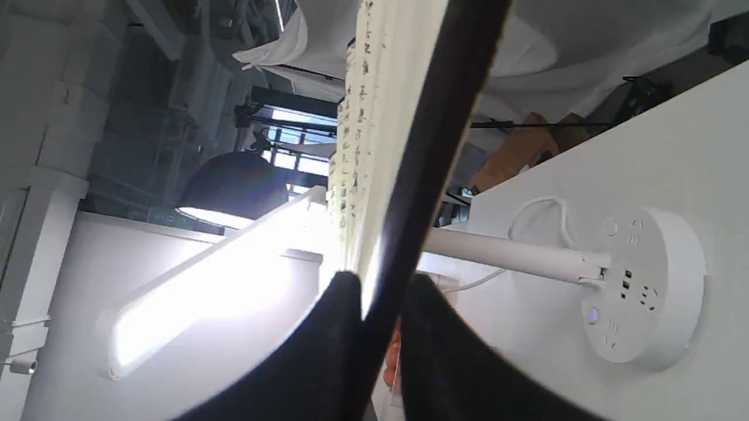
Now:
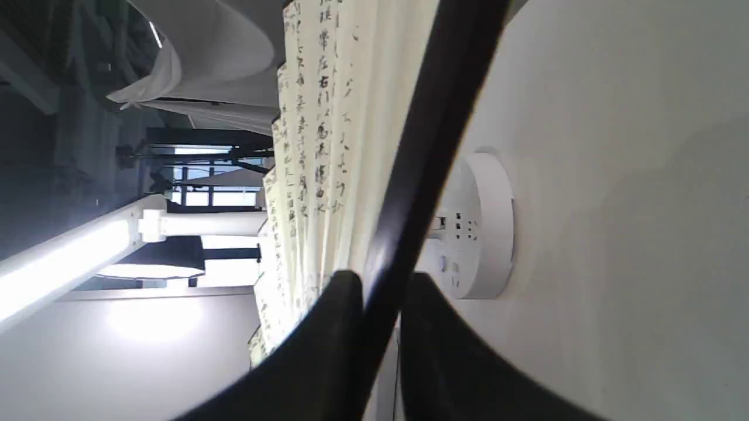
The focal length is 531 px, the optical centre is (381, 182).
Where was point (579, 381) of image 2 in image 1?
out of view
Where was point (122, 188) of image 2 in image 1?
[221, 139]
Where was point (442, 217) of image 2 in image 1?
[602, 267]
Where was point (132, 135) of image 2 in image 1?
[239, 91]
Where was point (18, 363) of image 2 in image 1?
[108, 283]
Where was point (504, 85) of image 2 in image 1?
[714, 148]
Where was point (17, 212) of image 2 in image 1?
[130, 144]
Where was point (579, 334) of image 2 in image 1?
out of view
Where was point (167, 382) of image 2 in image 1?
[234, 329]
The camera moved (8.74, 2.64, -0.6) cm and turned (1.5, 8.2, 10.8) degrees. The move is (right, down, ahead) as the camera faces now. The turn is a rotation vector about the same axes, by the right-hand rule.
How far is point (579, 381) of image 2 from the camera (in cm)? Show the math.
In image 1: out of view, so can't triangulate
Estimated depth ~ 36.0 cm
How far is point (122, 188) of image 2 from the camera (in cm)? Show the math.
In image 1: (221, 139)
Lens distortion: small
Without the rotation = (221, 139) rotated by (-1.5, -8.2, -10.8) degrees = (130, 191)
Shift in x = 130 - 122 = 8 px, too small to triangulate
Estimated depth ~ 594.7 cm
